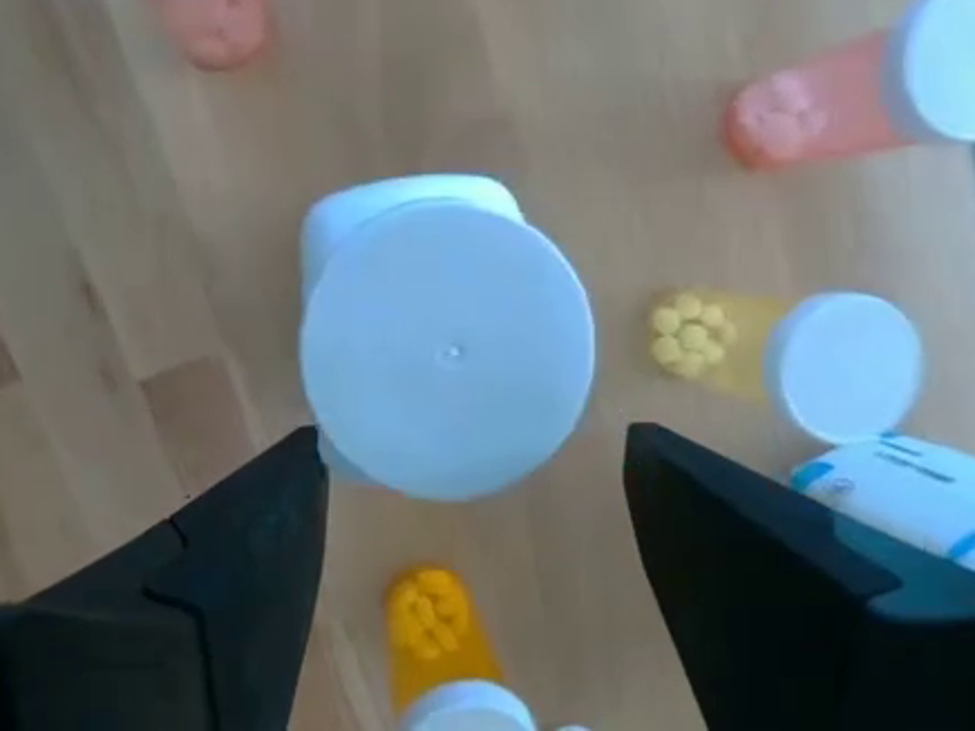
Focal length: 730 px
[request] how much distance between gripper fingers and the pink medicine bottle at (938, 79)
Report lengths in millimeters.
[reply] 97 mm in a straight line.
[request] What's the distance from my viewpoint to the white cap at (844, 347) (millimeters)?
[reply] 122 mm.
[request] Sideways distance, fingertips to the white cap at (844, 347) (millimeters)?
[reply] Close to 62 mm to the right.
